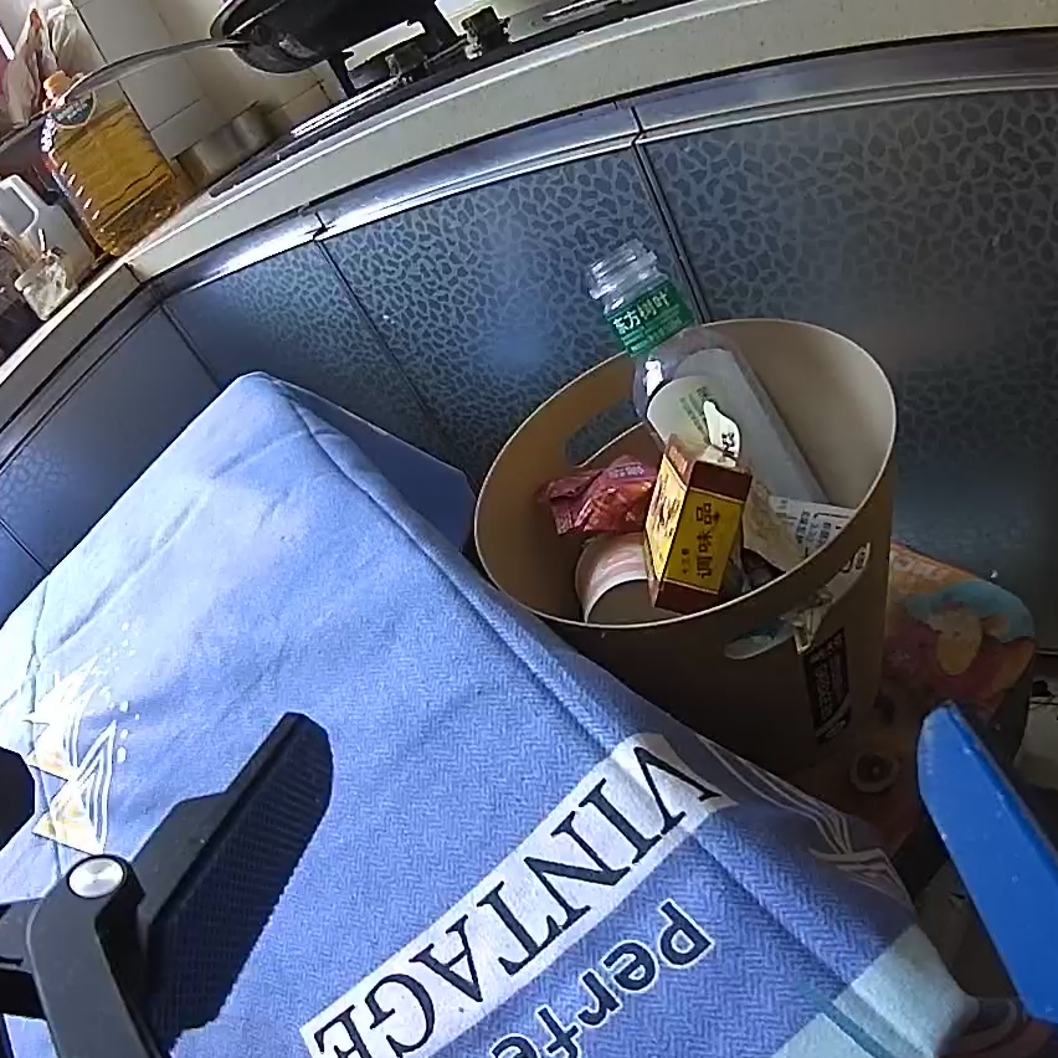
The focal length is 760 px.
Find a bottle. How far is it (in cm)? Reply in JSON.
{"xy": [689, 365], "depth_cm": 39.3}
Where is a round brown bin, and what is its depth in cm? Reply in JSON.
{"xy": [779, 702], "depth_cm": 34.6}
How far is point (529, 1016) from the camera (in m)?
0.179
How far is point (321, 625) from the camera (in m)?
0.297
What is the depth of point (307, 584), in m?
0.318
